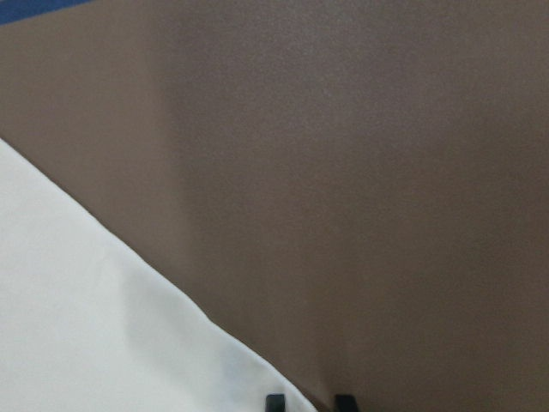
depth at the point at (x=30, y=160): 17.1 centimetres
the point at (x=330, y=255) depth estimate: 15.4 centimetres
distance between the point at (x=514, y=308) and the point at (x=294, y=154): 9.9 centimetres
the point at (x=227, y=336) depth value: 15.9 centimetres
